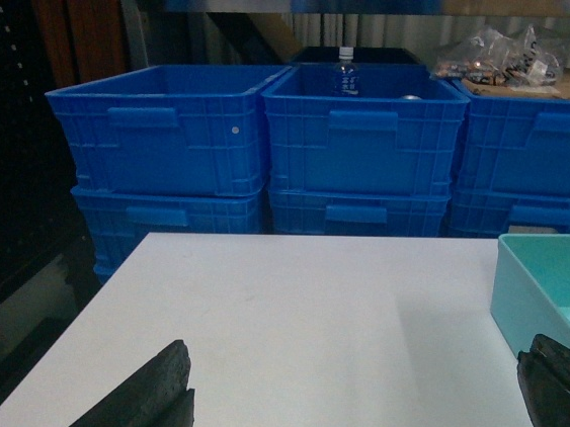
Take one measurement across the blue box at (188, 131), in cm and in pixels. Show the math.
Physical span ~ 30.9 cm
Opposite edges: (64, 131), (266, 131)
Span in pixels = 266 - 64 = 202 px
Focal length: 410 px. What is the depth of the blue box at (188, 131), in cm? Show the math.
Distance = focal length * physical span / span in pixels = 410 * 30.9 / 202 = 62.7 cm
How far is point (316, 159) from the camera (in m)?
0.659
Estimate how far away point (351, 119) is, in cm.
60.7
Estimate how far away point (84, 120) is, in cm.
60.6
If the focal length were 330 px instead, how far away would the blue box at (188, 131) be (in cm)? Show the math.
Distance = focal length * physical span / span in pixels = 330 * 30.9 / 202 = 50.5 cm
